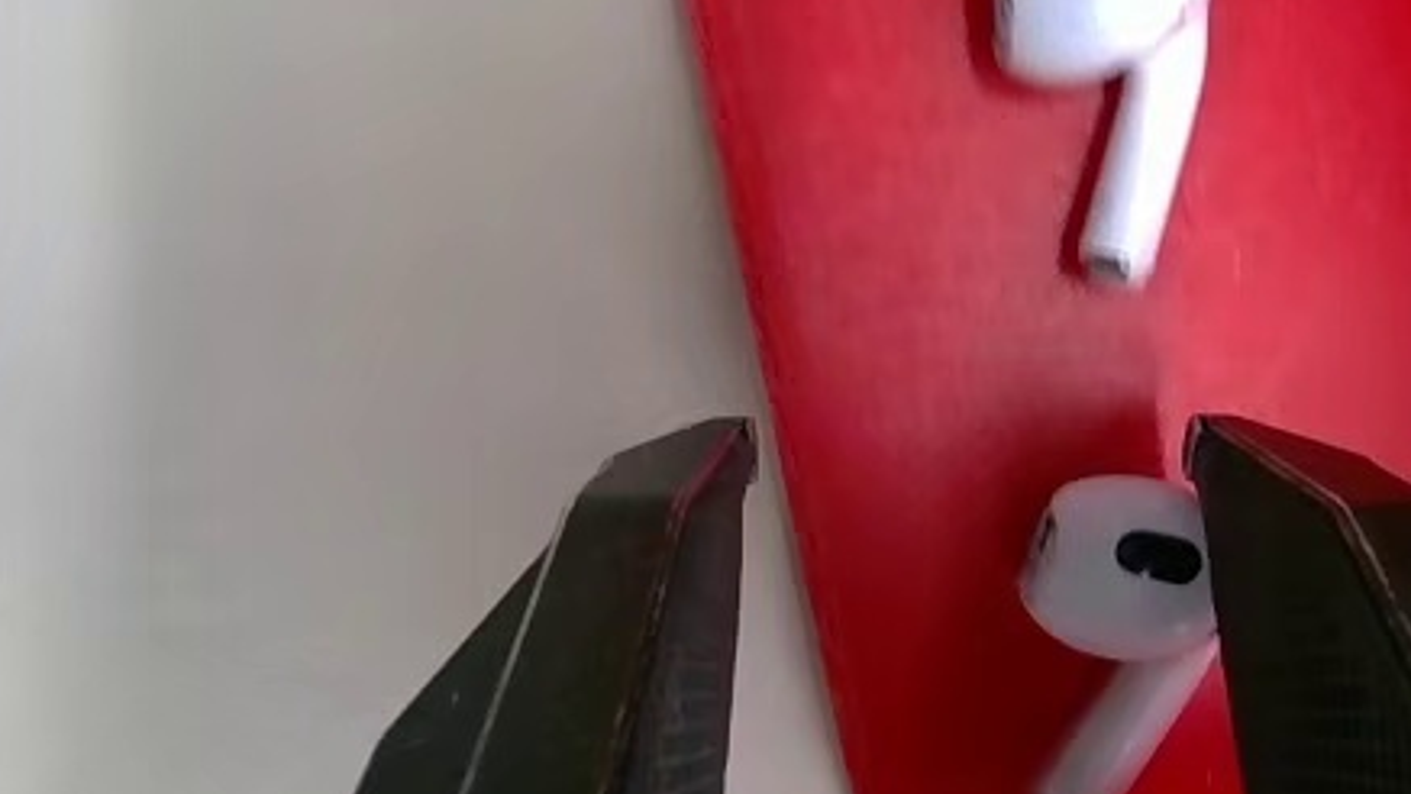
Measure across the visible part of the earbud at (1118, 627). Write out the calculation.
Actual span ~ 2.9 cm
Endpoints: (1107, 479), (1131, 782)
Span in pixels = sqrt((1131 - 1107)**2 + (782 - 479)**2) = 304 px
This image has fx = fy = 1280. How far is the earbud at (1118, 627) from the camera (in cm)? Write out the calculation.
Depth = focal length * actual span / span in pixels = 1280 * 2.9 / 304 = 12.2 cm
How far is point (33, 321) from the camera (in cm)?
11.7
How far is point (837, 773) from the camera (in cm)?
11.6
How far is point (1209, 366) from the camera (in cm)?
12.2
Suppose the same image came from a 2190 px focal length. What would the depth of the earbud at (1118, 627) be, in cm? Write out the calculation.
Depth = focal length * actual span / span in pixels = 2190 * 2.9 / 304 = 20.9 cm
